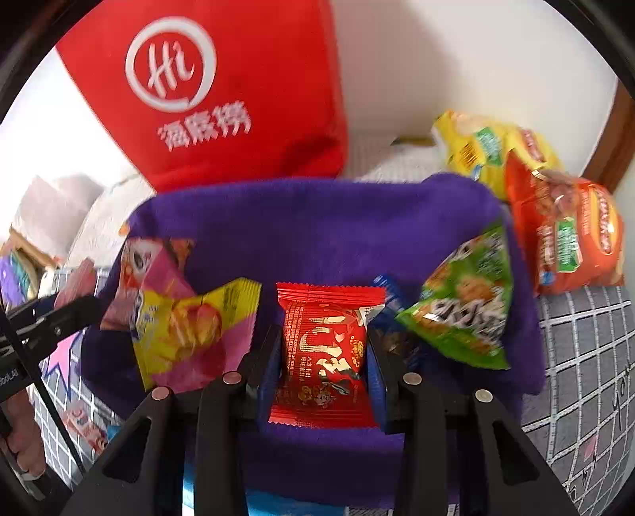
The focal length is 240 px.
Q1. Straight-line distance, the green snack packet at 464,314 to the purple cloth bin at 318,230? In inches, please. Digits only.
A1. 4.8

Q2. Work out how far the purple cloth bin at 318,230 is from the camera's viewpoint. In inches, please. Digits only.
A2. 7.4

Q3. Depth-wise, the green snack packet at 464,314 or point 362,171: which comes first?
A3. green snack packet at 464,314

Q4. How far back from the lens is the red snack packet at 325,357? In inches, please. Digits only.
A4. 3.8

Q5. So how far away from us is point 412,83 in this picture? In inches, please. Digits only.
A5. 8.1

Q6. Which one is deeper in the image, point 364,325 or point 192,426?
A6. point 364,325

Q7. Which is more close to camera, point 464,343 or point 458,162?
A7. point 464,343

